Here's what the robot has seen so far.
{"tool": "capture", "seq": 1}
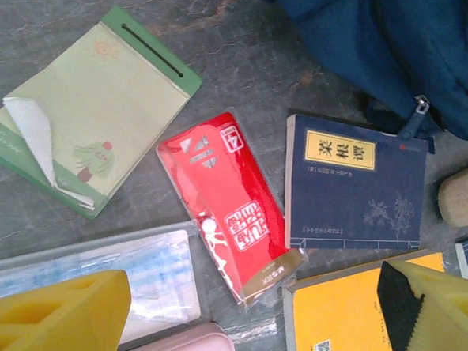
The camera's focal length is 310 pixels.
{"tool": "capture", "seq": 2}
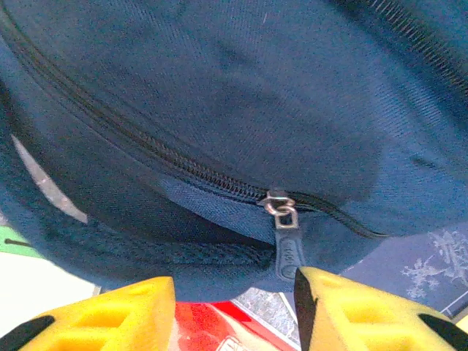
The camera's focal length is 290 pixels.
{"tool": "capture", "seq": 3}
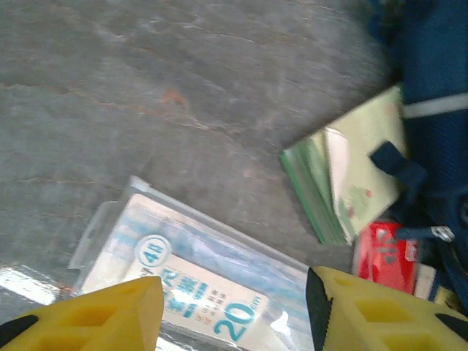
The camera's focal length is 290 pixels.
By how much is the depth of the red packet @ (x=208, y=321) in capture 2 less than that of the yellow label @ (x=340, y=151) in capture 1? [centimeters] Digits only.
10.0
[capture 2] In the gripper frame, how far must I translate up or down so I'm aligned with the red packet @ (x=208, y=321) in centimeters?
down 13.3
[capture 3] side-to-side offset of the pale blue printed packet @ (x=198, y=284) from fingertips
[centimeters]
left 2.6
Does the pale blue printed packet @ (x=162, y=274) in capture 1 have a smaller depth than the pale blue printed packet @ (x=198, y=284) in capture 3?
No.
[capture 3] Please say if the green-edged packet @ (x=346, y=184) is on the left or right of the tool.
right
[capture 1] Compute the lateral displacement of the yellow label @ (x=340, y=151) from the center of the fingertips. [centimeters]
right 9.2
